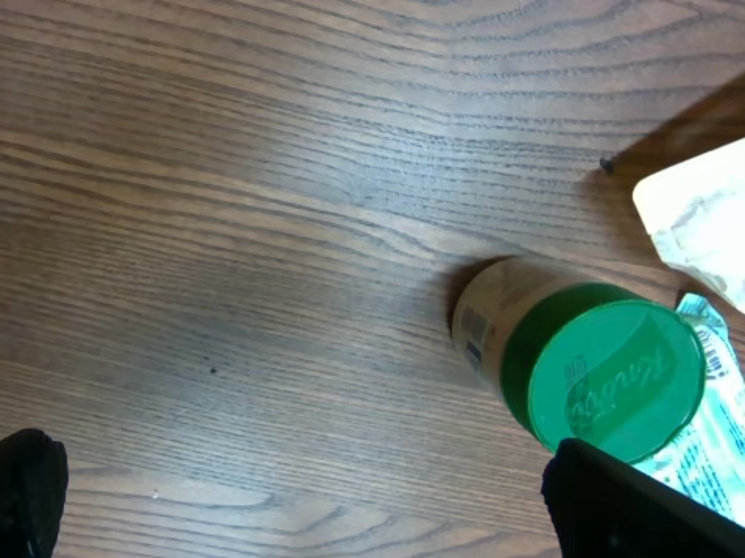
<question>Picture this frame reflected across its vertical center line. On which side of the green-lid jar, right or left, does the teal packet at [713, 462] land?</question>
<answer>left</answer>
<question>To shift a zoomed-in viewing window from the green-lid jar over to the barcode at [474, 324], would the window move right or left?</question>
<answer>left</answer>
<question>Turn the image upside down: which of the teal packet at [713, 462] or the barcode would now appear higher?</question>
<answer>the teal packet</answer>
<question>Splitting the image down the middle and listing items per half, on which half's list, left or right, does the teal packet at [713, 462] not appear?</question>
<answer>left</answer>
